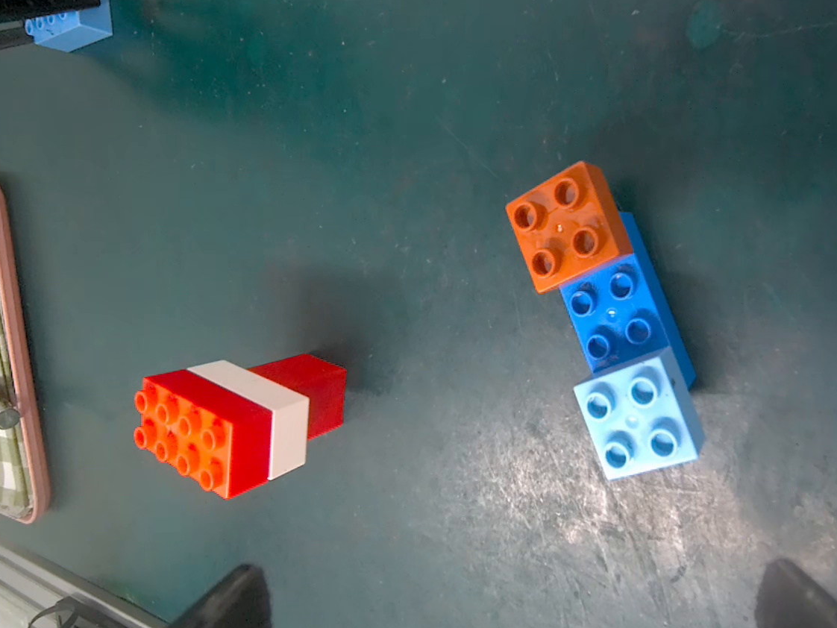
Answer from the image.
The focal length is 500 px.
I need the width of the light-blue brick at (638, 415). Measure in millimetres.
34 mm
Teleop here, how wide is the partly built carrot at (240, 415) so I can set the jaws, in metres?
0.059 m
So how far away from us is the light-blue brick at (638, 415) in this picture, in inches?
6.4 in
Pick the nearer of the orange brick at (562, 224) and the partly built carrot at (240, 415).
the orange brick
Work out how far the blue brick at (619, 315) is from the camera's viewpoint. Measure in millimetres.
183 mm
